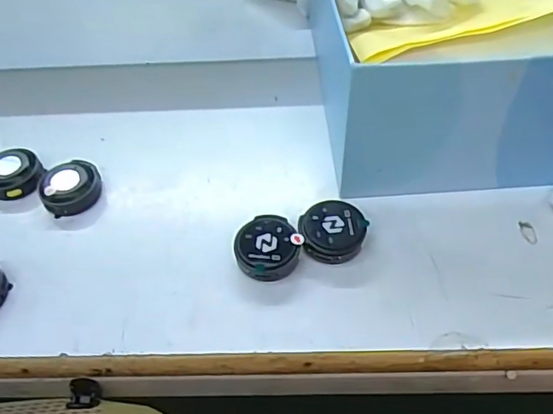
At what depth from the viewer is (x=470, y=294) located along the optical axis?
0.763 ft

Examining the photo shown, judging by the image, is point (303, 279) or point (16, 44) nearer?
point (303, 279)

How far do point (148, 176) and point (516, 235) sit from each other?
0.618 feet

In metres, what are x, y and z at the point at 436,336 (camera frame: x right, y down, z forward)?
(0.067, 0.054, 0.218)

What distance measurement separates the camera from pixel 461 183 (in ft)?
0.861

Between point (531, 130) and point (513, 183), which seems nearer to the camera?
point (531, 130)

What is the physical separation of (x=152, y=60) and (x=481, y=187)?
221mm

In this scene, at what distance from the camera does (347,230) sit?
0.785 feet

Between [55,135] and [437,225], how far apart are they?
22.0 centimetres

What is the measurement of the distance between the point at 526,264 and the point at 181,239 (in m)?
0.163

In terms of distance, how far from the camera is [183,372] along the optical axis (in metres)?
0.217

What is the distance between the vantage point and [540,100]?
223 mm

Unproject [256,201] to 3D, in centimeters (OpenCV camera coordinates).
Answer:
(-1.0, -0.3, 26.9)

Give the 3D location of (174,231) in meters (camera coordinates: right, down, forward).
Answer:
(-0.050, 0.012, 0.259)

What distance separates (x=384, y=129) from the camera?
0.232 meters

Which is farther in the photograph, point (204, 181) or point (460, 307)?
point (204, 181)

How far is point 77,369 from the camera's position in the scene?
22.0 cm

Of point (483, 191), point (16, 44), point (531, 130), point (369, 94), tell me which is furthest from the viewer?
point (16, 44)

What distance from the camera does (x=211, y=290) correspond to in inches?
9.40

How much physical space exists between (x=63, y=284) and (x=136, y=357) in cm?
5.2

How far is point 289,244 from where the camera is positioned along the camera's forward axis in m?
0.236

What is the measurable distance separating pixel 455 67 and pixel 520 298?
10.5cm

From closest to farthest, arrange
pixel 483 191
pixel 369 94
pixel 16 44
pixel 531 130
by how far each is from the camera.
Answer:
pixel 369 94 < pixel 531 130 < pixel 483 191 < pixel 16 44
